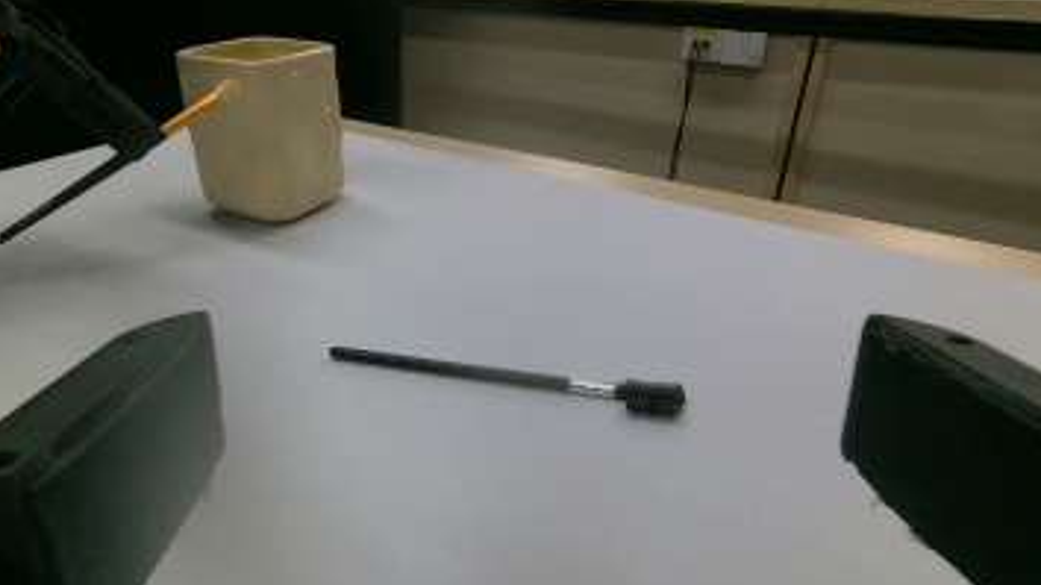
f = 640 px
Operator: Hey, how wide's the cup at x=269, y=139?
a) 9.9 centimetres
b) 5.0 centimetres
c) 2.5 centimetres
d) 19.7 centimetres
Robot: a) 9.9 centimetres
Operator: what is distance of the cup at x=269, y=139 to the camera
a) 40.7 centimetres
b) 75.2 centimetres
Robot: a) 40.7 centimetres
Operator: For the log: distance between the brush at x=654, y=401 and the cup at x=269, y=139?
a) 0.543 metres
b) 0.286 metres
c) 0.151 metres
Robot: b) 0.286 metres
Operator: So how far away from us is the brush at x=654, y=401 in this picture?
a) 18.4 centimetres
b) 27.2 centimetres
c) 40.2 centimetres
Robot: b) 27.2 centimetres
